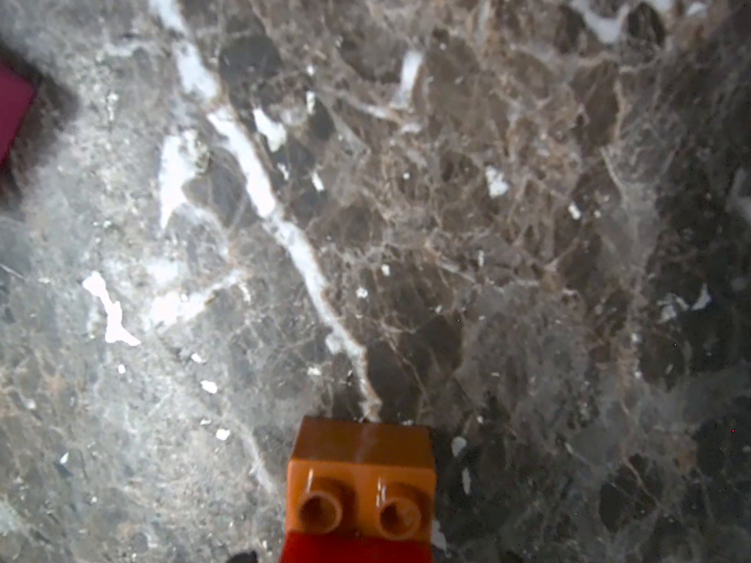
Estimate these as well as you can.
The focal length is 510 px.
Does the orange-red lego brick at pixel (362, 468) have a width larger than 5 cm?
no
